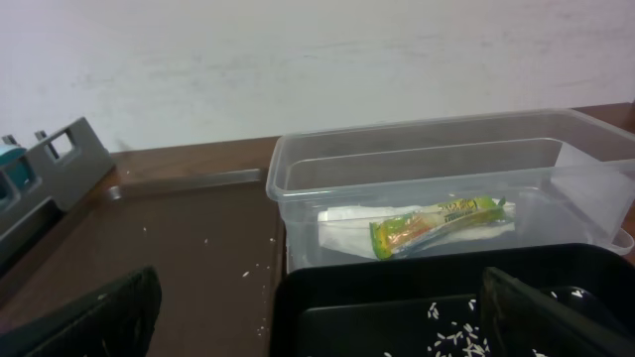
the black tray located at [351, 307] distance from viewpoint (mm) = 281
lateral and vertical end effector move to the black tray located at [351, 307] (mm; use signs: + is left and up) = [-32, -150]
